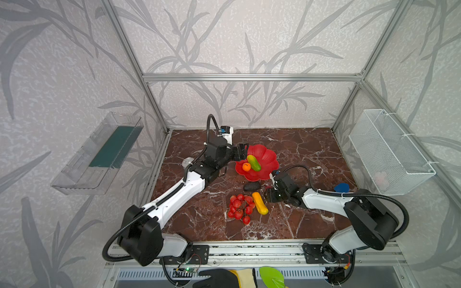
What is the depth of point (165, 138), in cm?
124.7
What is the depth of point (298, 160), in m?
1.071
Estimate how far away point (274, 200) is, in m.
0.815
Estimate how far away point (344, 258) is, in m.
0.743
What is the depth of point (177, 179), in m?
0.993
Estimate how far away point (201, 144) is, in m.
1.155
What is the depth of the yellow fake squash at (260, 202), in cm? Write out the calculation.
Real span ≈ 12.2 cm
Edges: (254, 191), (265, 214)
Span in the image = √((265 - 254)² + (214 - 191)²) = 25 px
Focal length ≈ 180 px
Distance from the camera = focal length × real span / span in the image = 180 × 12.2 / 25 = 87.8 cm
